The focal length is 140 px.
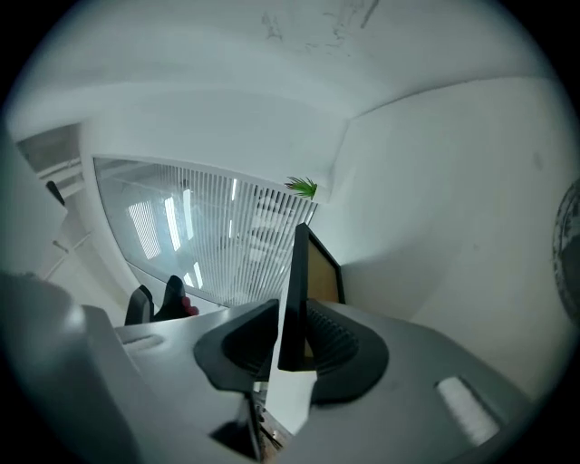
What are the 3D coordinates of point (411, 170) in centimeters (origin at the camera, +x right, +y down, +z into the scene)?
(14.8, -7.2, 12.5)

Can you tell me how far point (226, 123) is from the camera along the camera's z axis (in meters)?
0.390

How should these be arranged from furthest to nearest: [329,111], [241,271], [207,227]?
1. [241,271]
2. [207,227]
3. [329,111]

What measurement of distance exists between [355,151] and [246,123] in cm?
37.0

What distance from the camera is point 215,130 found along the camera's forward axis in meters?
0.401

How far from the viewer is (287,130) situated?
0.402 metres

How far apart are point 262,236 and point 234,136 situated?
1.433 feet

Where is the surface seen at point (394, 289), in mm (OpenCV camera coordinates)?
(109, 62, 115)

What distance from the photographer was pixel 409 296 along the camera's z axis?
96mm

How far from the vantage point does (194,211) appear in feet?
1.949

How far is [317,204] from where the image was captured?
53.2cm

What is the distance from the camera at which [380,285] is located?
0.137 metres

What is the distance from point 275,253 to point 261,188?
1.102 feet

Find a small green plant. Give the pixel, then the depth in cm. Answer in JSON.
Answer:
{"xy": [302, 188], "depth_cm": 40.0}

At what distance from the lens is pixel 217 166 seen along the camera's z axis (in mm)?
474

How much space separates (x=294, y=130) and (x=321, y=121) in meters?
0.095

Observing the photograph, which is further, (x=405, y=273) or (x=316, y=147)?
(x=316, y=147)

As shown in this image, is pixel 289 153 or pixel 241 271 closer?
pixel 289 153
